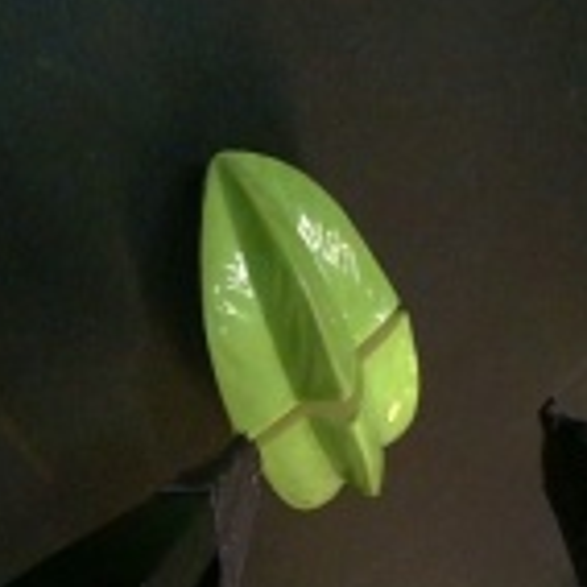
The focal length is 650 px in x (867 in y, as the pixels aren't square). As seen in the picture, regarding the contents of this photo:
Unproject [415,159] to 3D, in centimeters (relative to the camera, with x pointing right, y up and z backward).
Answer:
(3.2, 2.6, -16.7)

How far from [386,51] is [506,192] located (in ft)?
0.169

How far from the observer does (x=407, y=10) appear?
0.155 metres

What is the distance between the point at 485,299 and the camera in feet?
0.626

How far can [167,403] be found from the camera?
0.520 feet

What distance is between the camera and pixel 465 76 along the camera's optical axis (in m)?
0.166

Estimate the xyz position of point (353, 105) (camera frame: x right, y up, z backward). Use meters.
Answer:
(0.015, 0.033, -0.156)

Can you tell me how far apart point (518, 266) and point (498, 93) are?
0.042m

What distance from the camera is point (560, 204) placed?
0.192 meters

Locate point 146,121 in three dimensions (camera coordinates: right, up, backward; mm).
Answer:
(-30, 26, -140)

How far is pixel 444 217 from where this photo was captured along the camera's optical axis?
17.6 centimetres

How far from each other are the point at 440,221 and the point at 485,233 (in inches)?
0.67

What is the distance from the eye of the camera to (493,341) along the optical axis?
197 millimetres

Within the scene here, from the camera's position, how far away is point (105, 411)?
153mm

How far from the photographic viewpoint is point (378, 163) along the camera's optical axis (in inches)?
6.43

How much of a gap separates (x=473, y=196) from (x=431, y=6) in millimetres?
41
